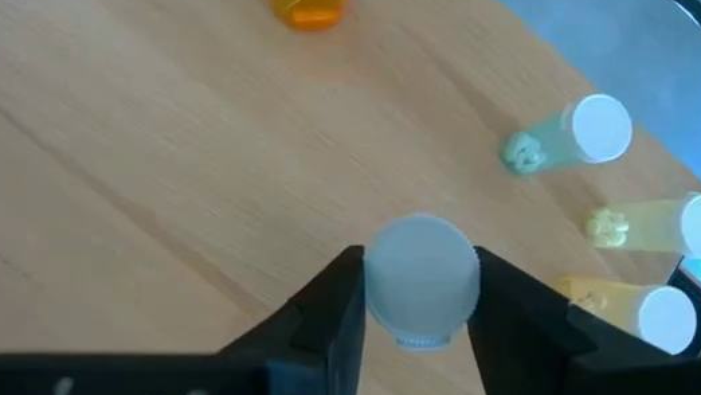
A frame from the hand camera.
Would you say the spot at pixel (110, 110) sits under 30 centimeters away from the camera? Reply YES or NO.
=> YES
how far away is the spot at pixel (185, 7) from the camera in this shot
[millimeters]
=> 201
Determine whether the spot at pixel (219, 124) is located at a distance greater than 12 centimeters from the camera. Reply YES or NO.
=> YES
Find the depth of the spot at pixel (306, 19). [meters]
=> 0.202
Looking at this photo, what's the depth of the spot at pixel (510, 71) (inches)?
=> 8.7
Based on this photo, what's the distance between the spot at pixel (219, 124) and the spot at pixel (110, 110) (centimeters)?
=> 4.6
